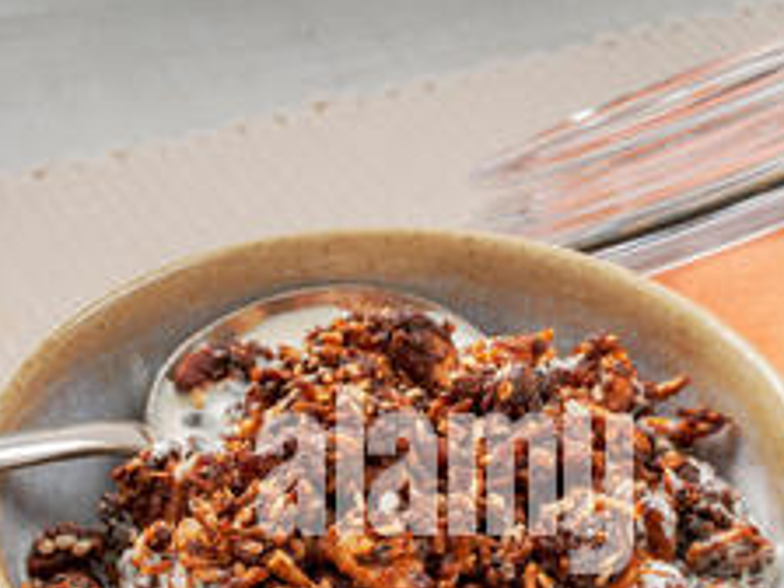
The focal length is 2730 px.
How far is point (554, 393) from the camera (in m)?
0.470
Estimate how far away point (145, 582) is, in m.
0.452
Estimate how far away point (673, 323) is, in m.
0.504
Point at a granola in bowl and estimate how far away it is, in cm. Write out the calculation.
Position in the image: (411, 551)
Edges: (26, 565), (768, 537)
Span in pixels = √((768 − 26)² + (565 − 537)²) = 743 px
Actual span ≈ 12.2 cm
Distance = focal length × actual span / span in pixels = 2730 × 12.2 / 743 = 44.8 cm
